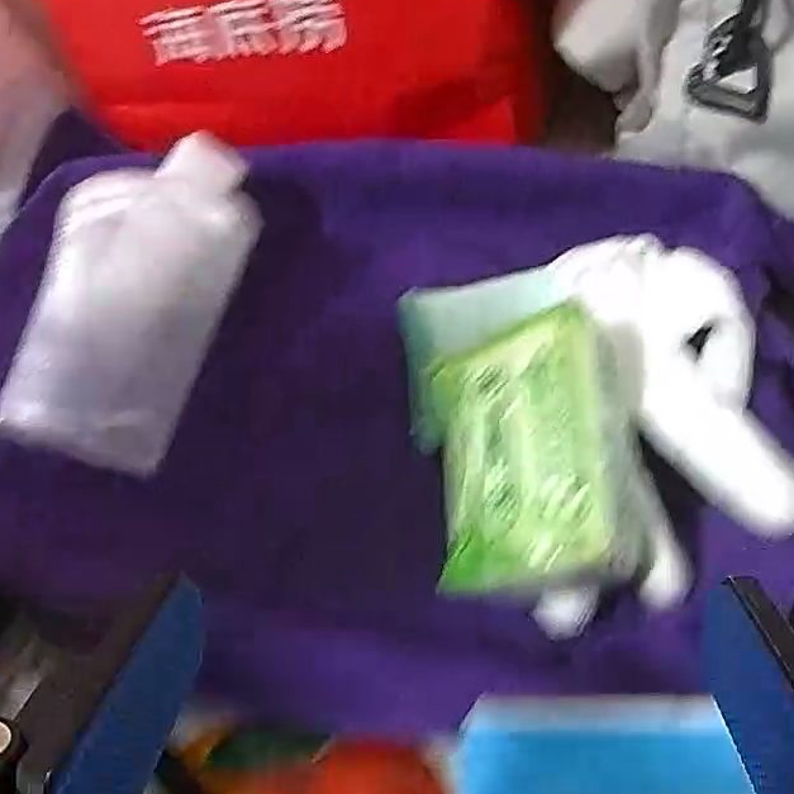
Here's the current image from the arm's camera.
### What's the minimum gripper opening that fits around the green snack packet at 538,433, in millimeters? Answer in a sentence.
The width across the green snack packet at 538,433 works out to 54 mm.

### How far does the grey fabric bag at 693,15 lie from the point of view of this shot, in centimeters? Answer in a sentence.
The grey fabric bag at 693,15 sits 27 cm from the camera.

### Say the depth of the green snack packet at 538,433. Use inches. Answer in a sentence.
The z-distance from the camera to the green snack packet at 538,433 is 8 in.

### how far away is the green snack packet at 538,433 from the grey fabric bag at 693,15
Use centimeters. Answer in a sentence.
A straight line from the grey fabric bag at 693,15 to the green snack packet at 538,433 would be 18 cm long.

